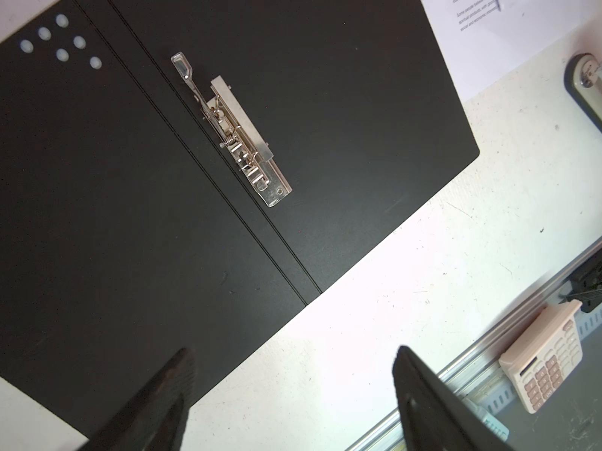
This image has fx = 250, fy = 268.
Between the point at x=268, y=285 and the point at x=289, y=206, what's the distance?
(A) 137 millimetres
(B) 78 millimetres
B
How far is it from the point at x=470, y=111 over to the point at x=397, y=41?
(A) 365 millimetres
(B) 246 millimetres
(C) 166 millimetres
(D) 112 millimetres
D
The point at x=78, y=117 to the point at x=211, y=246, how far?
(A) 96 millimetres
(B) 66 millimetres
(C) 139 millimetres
C
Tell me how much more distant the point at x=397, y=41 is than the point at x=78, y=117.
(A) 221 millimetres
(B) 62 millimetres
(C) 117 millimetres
B
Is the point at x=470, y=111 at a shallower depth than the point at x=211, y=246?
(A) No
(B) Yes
A
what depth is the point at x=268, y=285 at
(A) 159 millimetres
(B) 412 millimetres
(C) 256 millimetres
C
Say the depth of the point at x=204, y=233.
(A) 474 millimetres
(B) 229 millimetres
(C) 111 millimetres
B
